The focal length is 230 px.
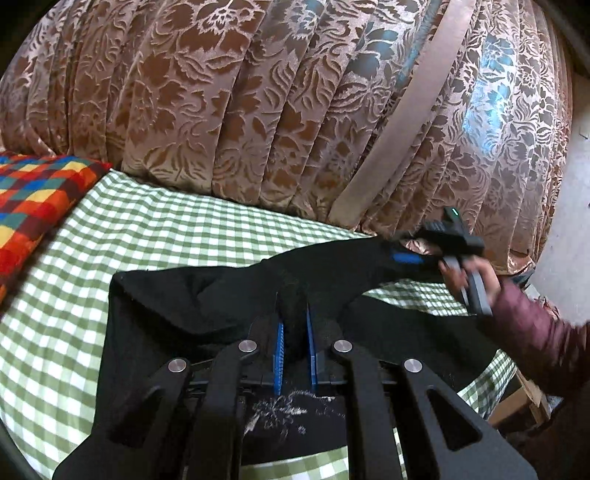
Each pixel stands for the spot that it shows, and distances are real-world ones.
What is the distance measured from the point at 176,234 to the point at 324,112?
1.134 ft

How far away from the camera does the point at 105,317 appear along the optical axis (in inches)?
7.03

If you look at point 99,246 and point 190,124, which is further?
point 190,124

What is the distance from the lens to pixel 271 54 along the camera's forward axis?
29.3 cm

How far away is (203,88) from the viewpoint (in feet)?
0.998

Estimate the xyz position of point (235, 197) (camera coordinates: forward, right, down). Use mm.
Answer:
(501, -137, -112)

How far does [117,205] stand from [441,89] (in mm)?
758

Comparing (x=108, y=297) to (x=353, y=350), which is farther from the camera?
(x=108, y=297)

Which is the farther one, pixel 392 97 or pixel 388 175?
pixel 388 175

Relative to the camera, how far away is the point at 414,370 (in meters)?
0.061

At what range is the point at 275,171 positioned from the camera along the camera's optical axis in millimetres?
465

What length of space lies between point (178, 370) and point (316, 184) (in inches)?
20.08

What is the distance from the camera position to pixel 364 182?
52.3 cm

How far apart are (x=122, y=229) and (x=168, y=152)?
0.587ft

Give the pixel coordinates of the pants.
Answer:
[177,306]

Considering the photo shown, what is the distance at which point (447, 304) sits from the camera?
534mm

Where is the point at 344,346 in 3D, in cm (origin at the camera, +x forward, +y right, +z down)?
(7.6, 1.8, 3.6)

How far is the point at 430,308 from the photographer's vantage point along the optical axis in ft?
1.537
